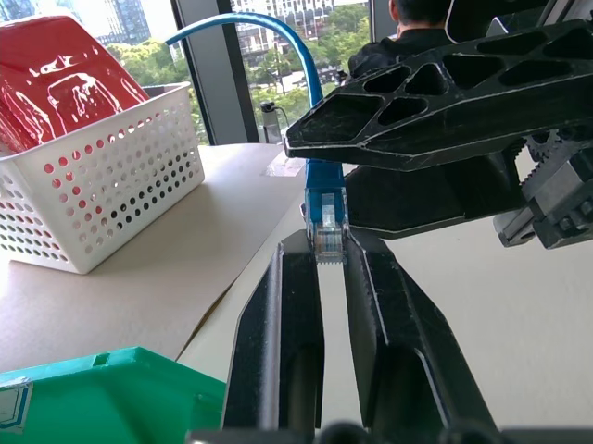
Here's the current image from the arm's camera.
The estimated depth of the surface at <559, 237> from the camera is 103 millimetres.
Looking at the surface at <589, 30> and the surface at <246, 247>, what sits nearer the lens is the surface at <589, 30>.
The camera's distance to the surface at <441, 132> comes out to 77 millimetres.
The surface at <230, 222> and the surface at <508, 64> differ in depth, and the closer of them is the surface at <508, 64>.
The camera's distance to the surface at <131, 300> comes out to 306 millimetres.
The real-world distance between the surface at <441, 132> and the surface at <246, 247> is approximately 286 millimetres.
